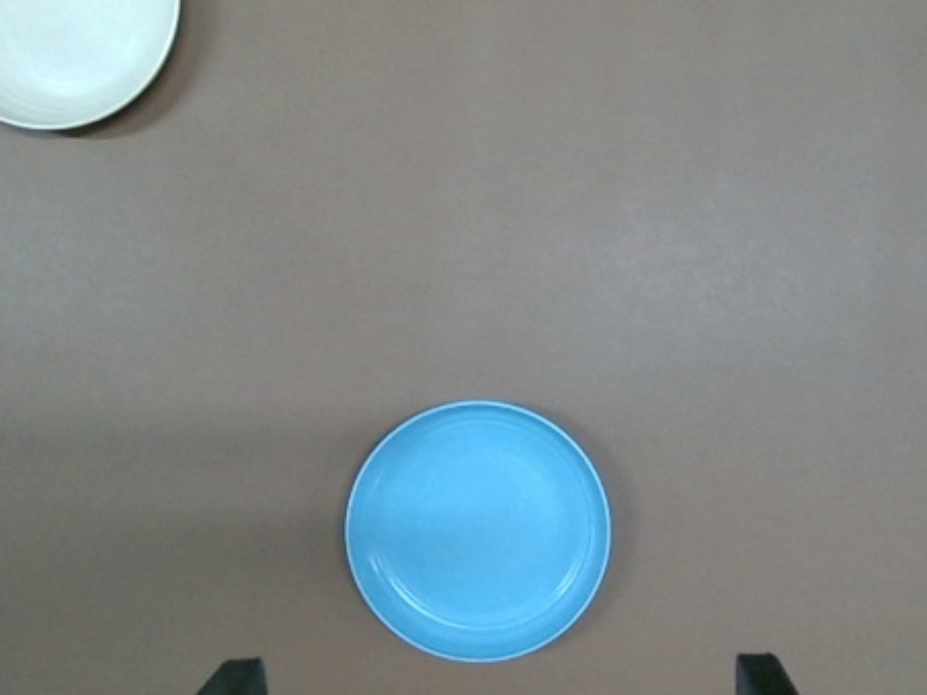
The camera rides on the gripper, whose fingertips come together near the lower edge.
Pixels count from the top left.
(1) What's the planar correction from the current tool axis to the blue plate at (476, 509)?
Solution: 4.6 centimeters to the left, then 9.2 centimeters down.
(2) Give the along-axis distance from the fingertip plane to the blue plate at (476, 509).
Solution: 43.7 centimeters.
